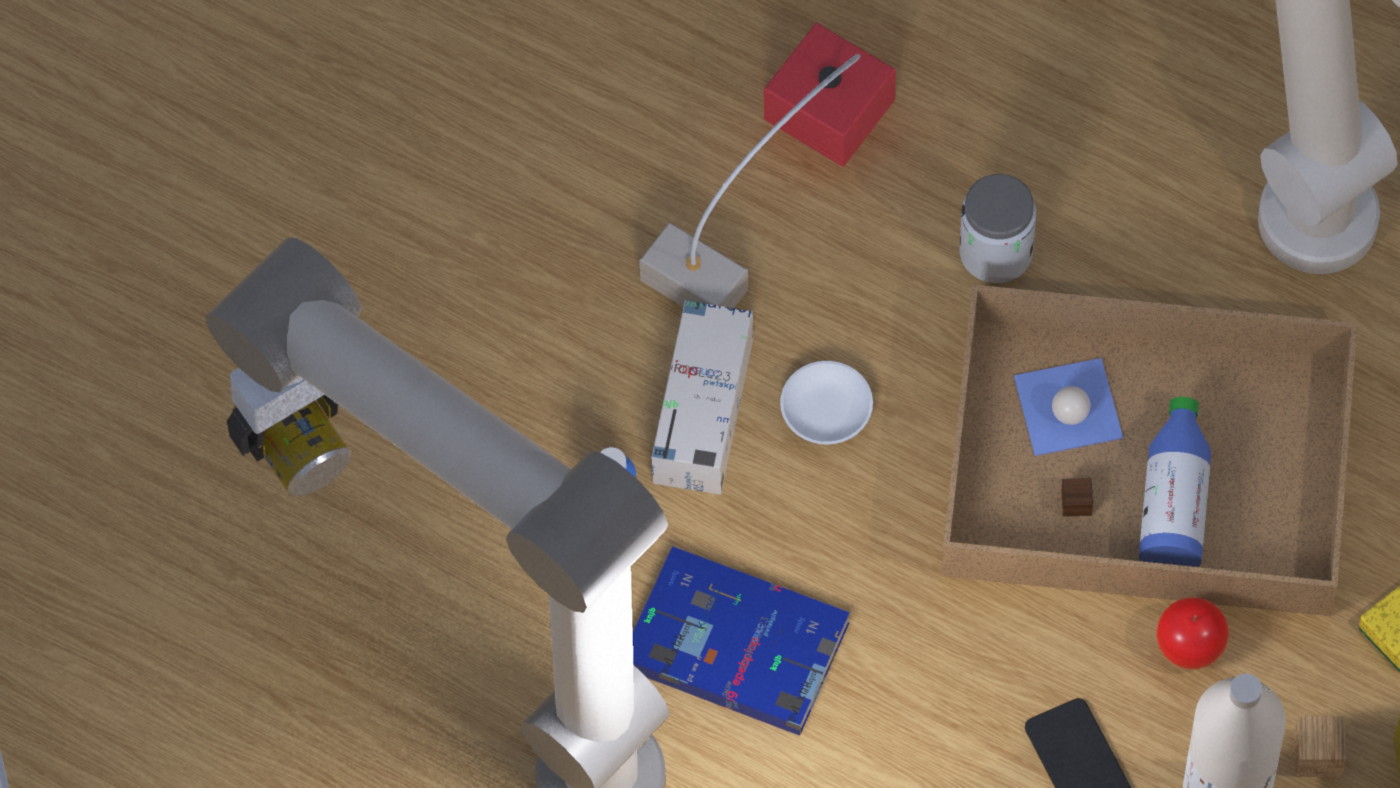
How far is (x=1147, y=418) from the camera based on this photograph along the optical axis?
221.39 inches

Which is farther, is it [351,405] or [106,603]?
[106,603]

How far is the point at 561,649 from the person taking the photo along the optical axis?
506.9cm

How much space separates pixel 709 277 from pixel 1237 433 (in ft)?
1.882

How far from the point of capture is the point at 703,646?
5495 mm

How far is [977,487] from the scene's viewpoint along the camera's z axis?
5.593 meters

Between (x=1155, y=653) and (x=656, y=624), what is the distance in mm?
510

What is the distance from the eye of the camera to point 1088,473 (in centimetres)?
559.7

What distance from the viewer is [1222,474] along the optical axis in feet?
18.353

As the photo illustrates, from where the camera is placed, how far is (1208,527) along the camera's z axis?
5.568 metres

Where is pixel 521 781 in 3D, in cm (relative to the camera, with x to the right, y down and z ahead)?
(-18.1, 39.2, 546.4)

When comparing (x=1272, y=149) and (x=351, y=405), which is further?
(x=1272, y=149)

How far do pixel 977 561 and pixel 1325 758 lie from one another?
407mm

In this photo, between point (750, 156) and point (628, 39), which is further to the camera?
point (628, 39)

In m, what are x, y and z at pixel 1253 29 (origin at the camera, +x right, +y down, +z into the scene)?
(0.597, -0.393, 5.825)

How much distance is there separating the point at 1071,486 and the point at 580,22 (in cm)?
76.9

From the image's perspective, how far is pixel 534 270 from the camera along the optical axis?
571.5cm
